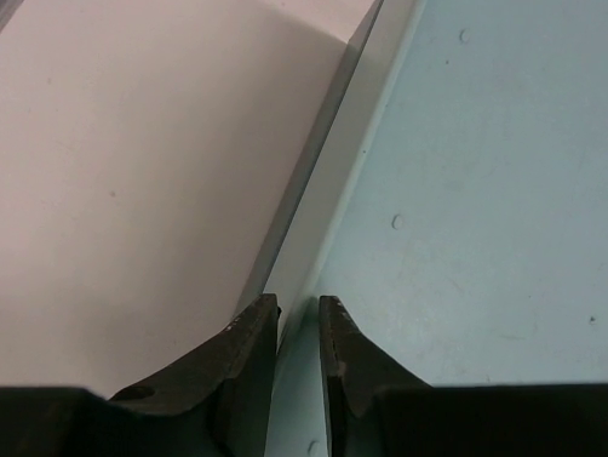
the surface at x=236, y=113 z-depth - 32.7 cm
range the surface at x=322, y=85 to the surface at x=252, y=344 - 27.7 cm
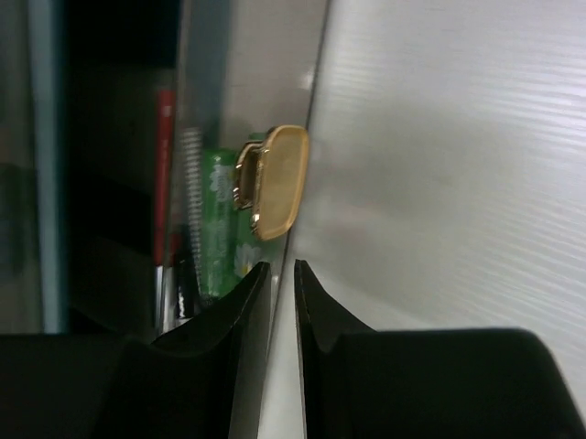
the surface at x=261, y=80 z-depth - 14.6 cm
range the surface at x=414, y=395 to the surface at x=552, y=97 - 12.7 cm
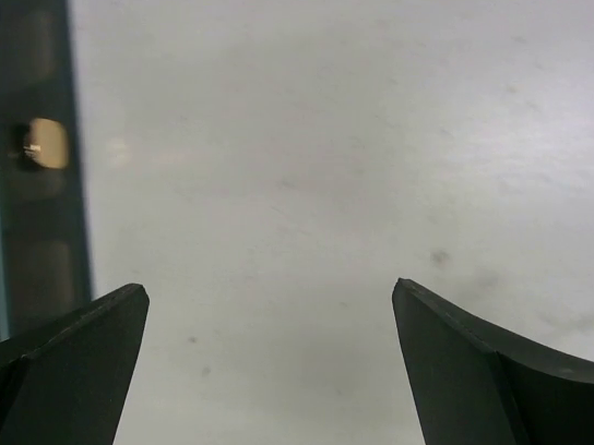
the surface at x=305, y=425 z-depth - 30.6 cm
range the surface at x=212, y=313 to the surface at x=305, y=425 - 10.8 cm
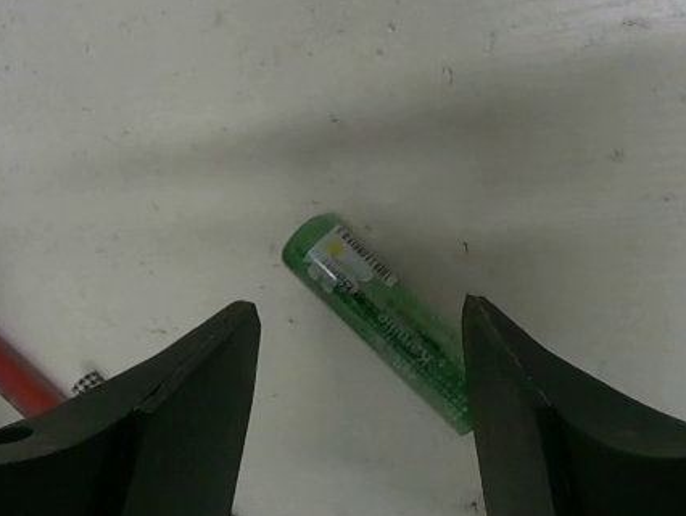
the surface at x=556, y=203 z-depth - 15.2 cm
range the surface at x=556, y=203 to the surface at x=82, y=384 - 18.2 cm
